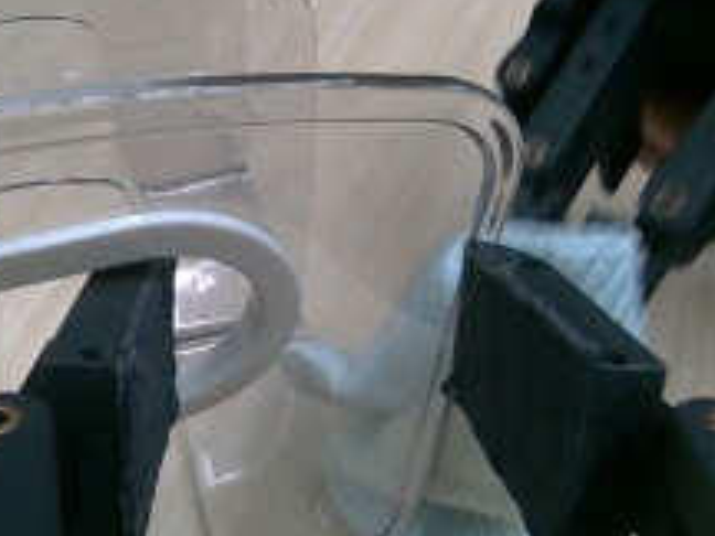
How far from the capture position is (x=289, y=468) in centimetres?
15.5

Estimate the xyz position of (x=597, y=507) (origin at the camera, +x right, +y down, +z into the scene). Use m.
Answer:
(0.024, 0.024, 0.077)

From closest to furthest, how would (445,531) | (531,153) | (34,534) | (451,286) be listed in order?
(34,534) → (451,286) → (531,153) → (445,531)

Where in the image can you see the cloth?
[478, 511]

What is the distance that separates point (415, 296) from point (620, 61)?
0.234 ft

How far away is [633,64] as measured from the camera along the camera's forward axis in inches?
6.43

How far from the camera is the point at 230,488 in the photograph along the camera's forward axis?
0.505 feet

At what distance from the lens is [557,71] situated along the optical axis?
0.551 ft

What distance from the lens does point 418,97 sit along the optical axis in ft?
0.346

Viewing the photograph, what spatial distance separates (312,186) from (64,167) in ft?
0.115

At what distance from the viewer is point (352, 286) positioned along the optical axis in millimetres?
120

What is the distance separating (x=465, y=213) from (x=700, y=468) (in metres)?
0.066

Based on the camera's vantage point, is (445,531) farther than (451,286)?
Yes

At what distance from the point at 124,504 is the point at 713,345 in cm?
23.2

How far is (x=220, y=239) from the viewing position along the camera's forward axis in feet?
0.300

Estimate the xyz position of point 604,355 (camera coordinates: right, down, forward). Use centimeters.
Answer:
(2.4, 0.8, 7.4)

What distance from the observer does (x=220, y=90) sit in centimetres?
8.1

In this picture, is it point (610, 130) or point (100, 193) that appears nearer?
point (100, 193)
